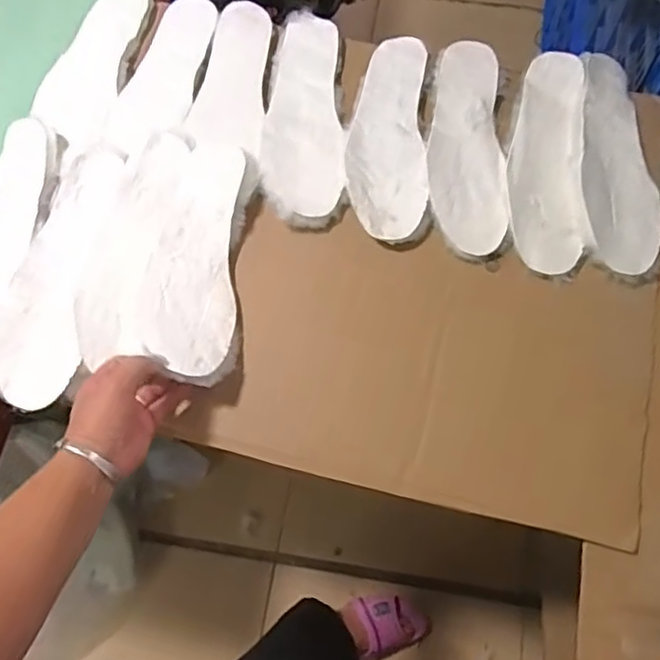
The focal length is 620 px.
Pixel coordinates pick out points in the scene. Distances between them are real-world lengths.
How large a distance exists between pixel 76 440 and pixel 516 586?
97.6 cm

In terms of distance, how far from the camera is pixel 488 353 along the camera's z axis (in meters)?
0.620

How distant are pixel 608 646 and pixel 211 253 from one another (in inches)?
20.07

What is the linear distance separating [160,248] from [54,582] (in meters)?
0.322

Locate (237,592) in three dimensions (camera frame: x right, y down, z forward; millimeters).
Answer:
(-180, 514, 1229)

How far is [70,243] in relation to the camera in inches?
25.53

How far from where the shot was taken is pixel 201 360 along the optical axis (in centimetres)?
57.5

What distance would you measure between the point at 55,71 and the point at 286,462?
52.6 centimetres

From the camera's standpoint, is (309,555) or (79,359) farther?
(309,555)

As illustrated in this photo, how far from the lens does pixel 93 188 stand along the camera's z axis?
66.1 cm

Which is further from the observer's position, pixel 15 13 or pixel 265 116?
pixel 15 13

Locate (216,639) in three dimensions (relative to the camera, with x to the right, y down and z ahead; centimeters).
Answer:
(-21.6, 59.0, 120.1)

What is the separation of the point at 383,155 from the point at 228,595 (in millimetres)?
936

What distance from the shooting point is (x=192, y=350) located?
579 mm

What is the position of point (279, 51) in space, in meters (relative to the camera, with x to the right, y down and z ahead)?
(-0.059, -0.327, 0.729)

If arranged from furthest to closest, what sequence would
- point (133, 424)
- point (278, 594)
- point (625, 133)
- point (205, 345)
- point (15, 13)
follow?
point (278, 594) → point (15, 13) → point (625, 133) → point (205, 345) → point (133, 424)

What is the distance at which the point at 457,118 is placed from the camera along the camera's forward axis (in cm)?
68.7

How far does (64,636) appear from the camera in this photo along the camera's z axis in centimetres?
116.0

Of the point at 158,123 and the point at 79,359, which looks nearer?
the point at 79,359

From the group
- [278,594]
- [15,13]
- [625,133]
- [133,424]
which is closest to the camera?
[133,424]

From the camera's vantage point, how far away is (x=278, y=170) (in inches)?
26.14

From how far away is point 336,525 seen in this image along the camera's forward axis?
1253 millimetres

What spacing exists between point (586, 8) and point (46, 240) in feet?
3.648
